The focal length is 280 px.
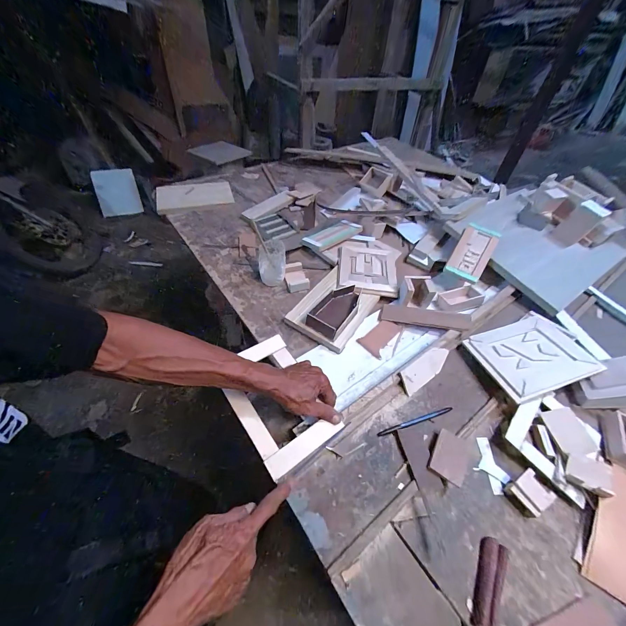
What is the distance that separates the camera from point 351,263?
737 millimetres

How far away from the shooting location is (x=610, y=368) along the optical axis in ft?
1.703

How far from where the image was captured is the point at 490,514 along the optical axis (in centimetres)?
42.6

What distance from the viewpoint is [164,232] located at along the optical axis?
0.790 meters

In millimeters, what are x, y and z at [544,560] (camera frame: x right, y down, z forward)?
(325, 348, 394)

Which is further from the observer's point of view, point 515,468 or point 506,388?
point 506,388

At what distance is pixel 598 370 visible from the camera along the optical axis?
521 mm

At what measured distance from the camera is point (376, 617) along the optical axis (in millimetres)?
351

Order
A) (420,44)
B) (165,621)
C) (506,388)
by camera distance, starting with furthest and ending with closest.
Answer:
(420,44), (506,388), (165,621)

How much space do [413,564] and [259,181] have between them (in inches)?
43.10

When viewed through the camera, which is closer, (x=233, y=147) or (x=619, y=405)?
(x=619, y=405)

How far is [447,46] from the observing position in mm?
1547

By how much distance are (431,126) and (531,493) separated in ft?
8.146

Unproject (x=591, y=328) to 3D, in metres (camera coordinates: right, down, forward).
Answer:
(0.657, 0.037, 0.662)

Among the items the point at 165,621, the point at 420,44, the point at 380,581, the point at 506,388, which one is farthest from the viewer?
the point at 420,44

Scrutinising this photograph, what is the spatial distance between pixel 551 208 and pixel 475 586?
87.7cm

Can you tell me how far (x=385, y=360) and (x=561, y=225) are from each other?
657 mm

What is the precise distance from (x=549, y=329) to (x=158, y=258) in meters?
0.934

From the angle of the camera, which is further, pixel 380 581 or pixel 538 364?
pixel 538 364

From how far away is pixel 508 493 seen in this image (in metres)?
0.440

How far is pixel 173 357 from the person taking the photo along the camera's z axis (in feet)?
1.122

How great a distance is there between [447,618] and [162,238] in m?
0.929

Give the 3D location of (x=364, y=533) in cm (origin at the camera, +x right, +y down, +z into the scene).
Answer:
(7.1, 30.6, 38.9)
